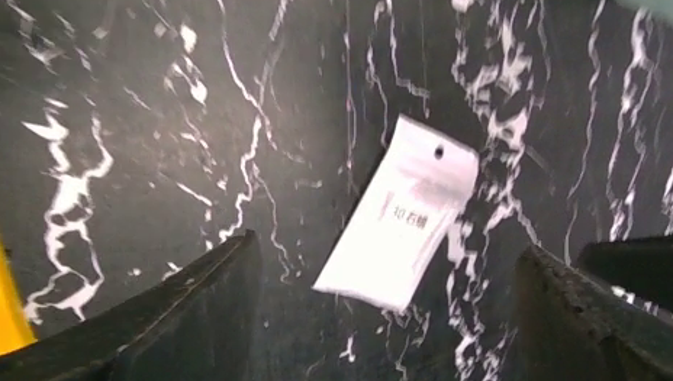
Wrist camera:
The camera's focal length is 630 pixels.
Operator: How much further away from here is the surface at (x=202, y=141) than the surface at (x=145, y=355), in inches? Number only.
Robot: 7.4
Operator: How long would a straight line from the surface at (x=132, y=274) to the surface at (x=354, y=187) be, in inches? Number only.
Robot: 4.2
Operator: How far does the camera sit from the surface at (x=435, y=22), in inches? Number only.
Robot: 11.7
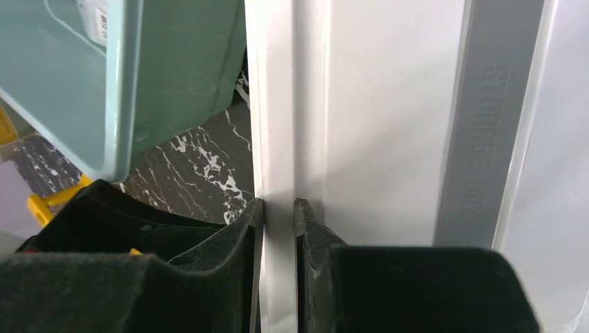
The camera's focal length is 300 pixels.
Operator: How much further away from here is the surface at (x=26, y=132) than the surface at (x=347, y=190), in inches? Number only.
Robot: 9.4
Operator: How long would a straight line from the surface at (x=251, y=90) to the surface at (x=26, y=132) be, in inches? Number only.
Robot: 16.7
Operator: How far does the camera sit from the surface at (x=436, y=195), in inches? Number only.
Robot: 6.1
